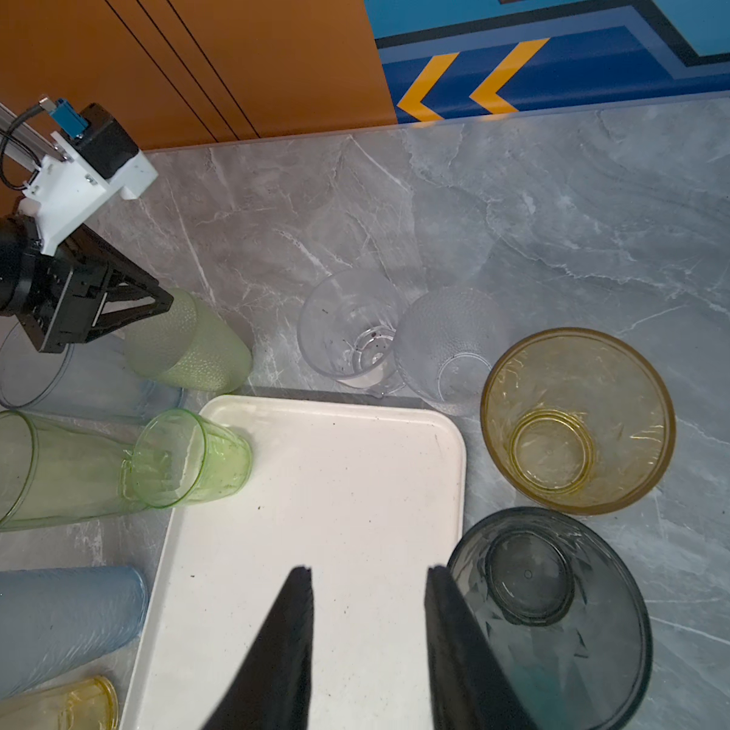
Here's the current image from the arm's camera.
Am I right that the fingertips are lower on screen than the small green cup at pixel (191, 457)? Yes
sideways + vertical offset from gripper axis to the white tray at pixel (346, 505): Left by 21 mm, down by 180 mm
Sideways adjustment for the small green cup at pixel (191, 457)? Left by 137 mm
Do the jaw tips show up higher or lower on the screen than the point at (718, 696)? Higher
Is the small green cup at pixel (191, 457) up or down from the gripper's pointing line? Down
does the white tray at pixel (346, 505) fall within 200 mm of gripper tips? No
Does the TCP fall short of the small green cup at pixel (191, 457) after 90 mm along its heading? Yes
